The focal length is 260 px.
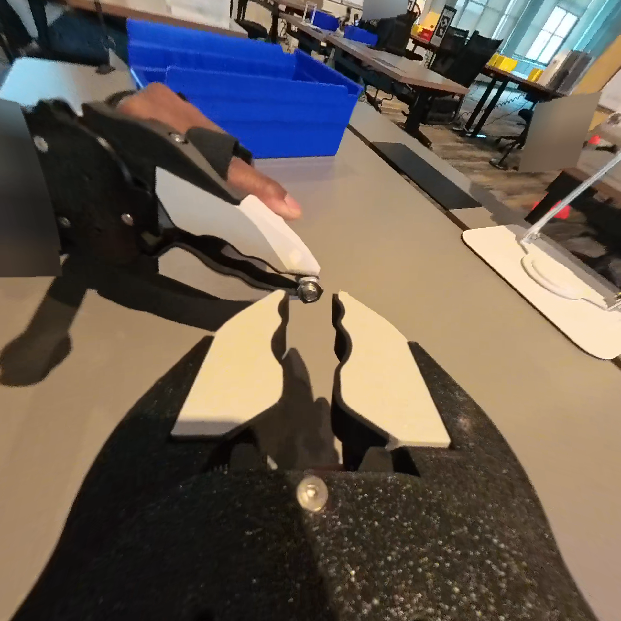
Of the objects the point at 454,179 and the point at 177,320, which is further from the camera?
the point at 454,179

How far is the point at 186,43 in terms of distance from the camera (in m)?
0.410

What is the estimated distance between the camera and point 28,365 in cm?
16.8

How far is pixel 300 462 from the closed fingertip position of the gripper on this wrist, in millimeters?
111

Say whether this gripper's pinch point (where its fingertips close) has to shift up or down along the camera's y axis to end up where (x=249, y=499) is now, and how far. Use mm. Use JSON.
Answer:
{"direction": "down", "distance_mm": 45}

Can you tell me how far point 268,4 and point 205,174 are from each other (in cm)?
487.0

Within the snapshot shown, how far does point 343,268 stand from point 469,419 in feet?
0.780

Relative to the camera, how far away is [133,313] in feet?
0.676

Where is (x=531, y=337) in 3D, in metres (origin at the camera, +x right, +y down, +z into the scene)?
(0.240, 0.029, 0.283)

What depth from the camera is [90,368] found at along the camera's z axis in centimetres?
17.5

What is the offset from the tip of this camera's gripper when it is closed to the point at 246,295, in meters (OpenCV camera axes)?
(-0.039, 0.001, 0.017)

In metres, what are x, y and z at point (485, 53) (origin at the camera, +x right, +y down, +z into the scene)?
(1.501, -2.206, 2.237)

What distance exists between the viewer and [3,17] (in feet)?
4.344

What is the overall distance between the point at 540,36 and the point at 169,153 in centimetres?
757.1

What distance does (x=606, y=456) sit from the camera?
0.213m

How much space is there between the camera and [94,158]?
119 mm

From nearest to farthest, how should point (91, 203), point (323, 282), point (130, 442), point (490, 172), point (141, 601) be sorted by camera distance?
point (141, 601)
point (130, 442)
point (91, 203)
point (323, 282)
point (490, 172)

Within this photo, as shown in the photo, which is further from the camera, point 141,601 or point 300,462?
point 300,462

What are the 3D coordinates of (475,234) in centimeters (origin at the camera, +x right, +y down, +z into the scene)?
(24.9, -11.4, 39.3)

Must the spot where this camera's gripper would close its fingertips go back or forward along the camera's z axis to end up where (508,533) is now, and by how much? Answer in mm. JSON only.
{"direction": "back", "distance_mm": 96}

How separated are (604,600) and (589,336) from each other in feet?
0.818

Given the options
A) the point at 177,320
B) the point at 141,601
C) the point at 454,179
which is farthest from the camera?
the point at 454,179

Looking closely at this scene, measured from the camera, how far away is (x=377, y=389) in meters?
0.073

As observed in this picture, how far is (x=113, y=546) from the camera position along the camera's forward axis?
0.042 m

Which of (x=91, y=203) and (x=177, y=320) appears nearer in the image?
(x=91, y=203)

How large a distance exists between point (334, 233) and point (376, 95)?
4.958 meters

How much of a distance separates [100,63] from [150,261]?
1886 mm
